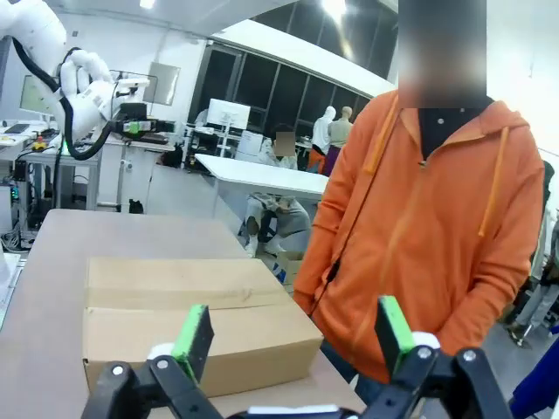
Query: Tell me which of the spot at (290,44) and the spot at (228,381) is more distant from the lens.
1: the spot at (290,44) 2: the spot at (228,381)
Result: 1: the spot at (290,44)
Query: How far does the spot at (268,81) lie from the point of view of this shot?
1: 8.7 m 2: 14.3 m 3: 3.3 m 4: 5.3 m
Result: 4: 5.3 m
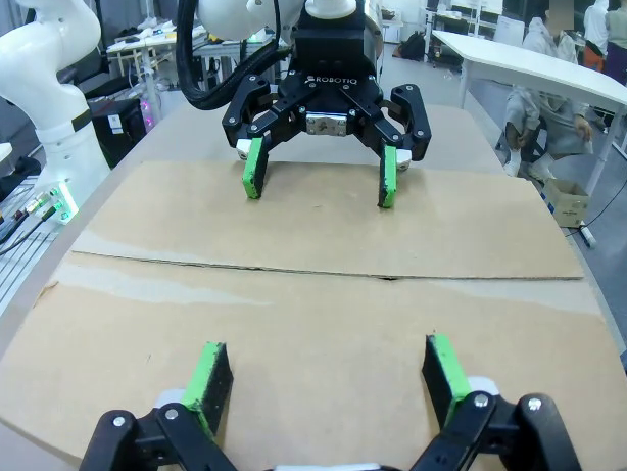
Query: Tell me which of the spot at (4,258) and the spot at (70,432) is more distant from the lens.
1: the spot at (70,432) 2: the spot at (4,258)
Result: 2: the spot at (4,258)
Query: How far does the spot at (574,94) lie from the point of view of this shot?
1: 1.1 m 2: 2.1 m
Result: 1: 1.1 m
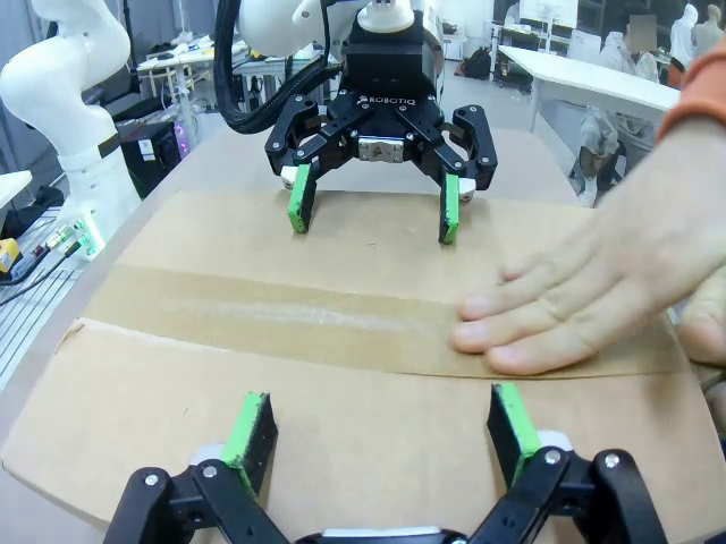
Query: Tell me which of the spot at (149,455) and the spot at (487,60) is more distant from the lens.
1: the spot at (487,60) 2: the spot at (149,455)
Result: 1: the spot at (487,60)
Query: How far does the spot at (107,137) lie from the point of view of this shot?
1: 0.5 m 2: 0.3 m 3: 1.2 m
Result: 1: 0.5 m
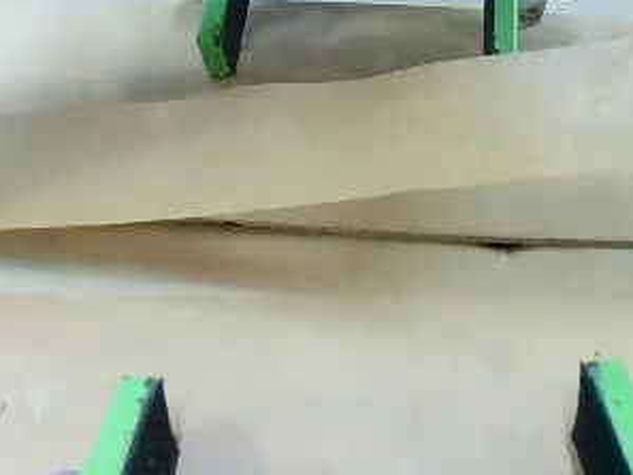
Query: Tell me which of the spot at (365,378) and the spot at (120,126) is more distant from the lens.
1: the spot at (120,126) 2: the spot at (365,378)
Result: 1: the spot at (120,126)
Query: How far does the spot at (133,326) lie from the point of view of this shot?
1: 0.2 m 2: 0.1 m 3: 0.4 m
Result: 1: 0.2 m
